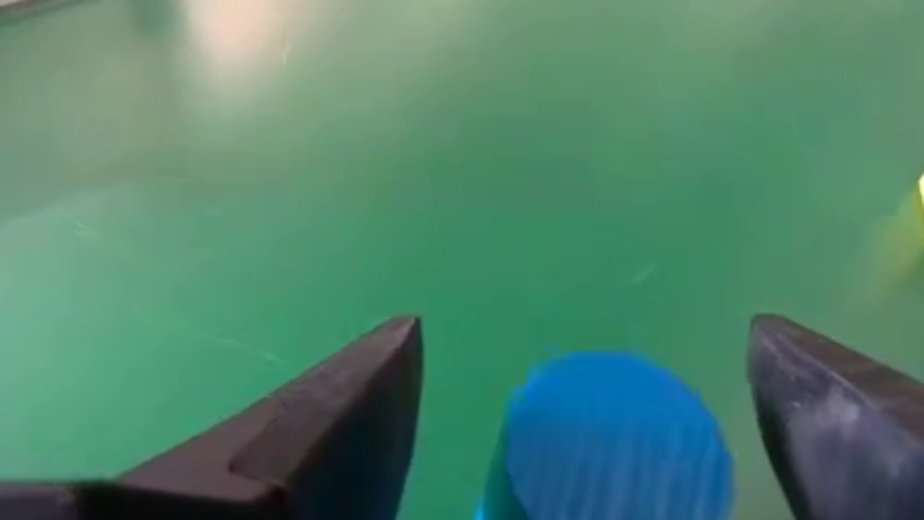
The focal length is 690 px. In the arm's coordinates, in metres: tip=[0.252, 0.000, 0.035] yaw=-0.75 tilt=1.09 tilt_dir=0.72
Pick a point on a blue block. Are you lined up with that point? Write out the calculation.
Blue block: pixel (603, 476)
Where the gripper would land if lowered vertically: (538, 468)
Offset right in the image: about -0.005 m (measured parallel to the ground, though from here the point appears right of the landing spot)
Offset up in the image: about -0.028 m
Image right, in the arm's axes = (cos(yaw), sin(yaw)) = (cos(-0.75), sin(-0.75)) = (0.732, -0.682)
Image up, in the arm's axes = (-sin(yaw), cos(yaw)) = (0.682, 0.732)
Move = offset right * image right + offset up * image up = -0.005 * (0.732, -0.682) + (-0.028) * (0.682, 0.732) = (-0.023, -0.017) m
New position = tip + move = (0.252, 0.000) + (-0.023, -0.017) = (0.229, -0.017) m
Length of the move = sqrt((-0.023)^2 + (-0.017)^2) = 0.029 m
Lined up (within 0.02 m)? 0.029 >= 0.02, so no
